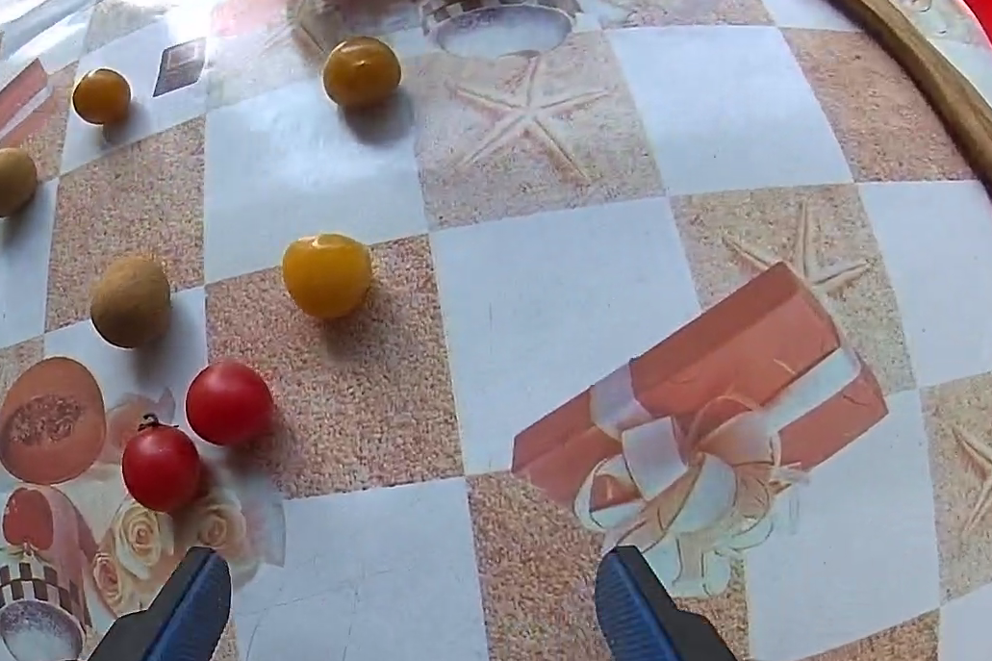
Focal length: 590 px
Question: Which side of the yellow tomato at (327, 273), left or right in the image, would need padding to protect it from a sideways knock against the brown fruit at (130, 315)?
Answer: Left.

Question: Someone directly behind the camera, looking where it looks, wants to face the brown fruit at (130, 315). Should they turn right or left?
Answer: Left.

